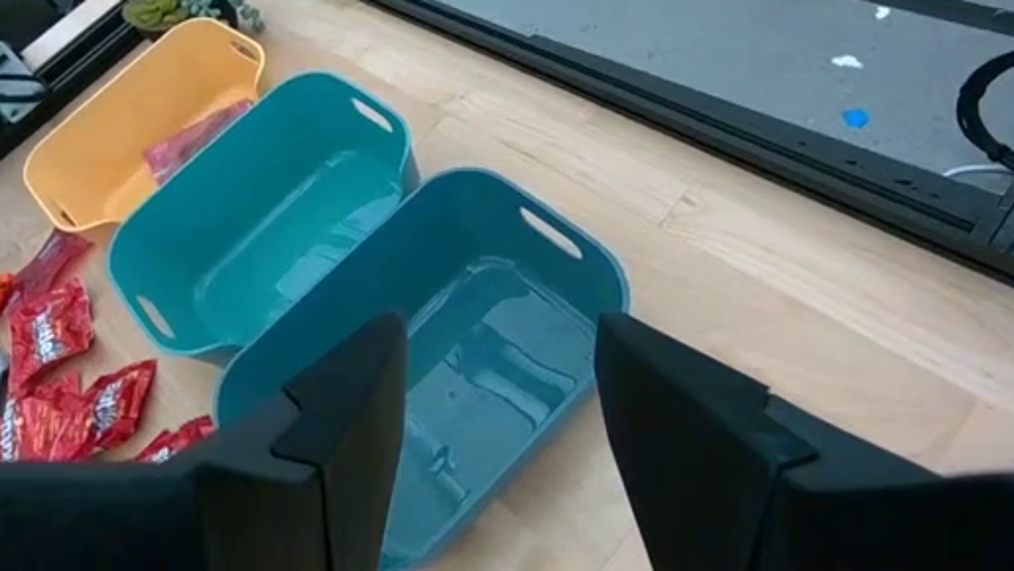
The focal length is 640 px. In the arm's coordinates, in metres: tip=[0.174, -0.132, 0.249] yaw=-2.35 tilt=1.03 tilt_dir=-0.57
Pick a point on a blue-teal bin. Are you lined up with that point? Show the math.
Blue-teal bin: pixel (497, 278)
Where the gripper would land if lowered straight down: (640, 558)
Error right in the picture: about -0.061 m
Error up in the picture: about 0.163 m
Picture right, in the arm's axes = (cos(yaw), sin(yaw)) = (cos(-2.35), sin(-2.35)) = (-0.703, -0.711)
Picture up, in the arm's axes = (-sin(yaw), cos(yaw)) = (0.711, -0.703)
Move = error right * picture right + error up * picture up = -0.061 * (-0.703, -0.711) + 0.163 * (0.711, -0.703) = (0.159, -0.071) m
Target = tip + move = (0.174, -0.132) + (0.159, -0.071) = (0.333, -0.203) m
Distance to move = sqrt(0.159^2 + (-0.071)^2) = 0.174 m
Lined up (within 0.02 m)? 0.174 >= 0.02, so no
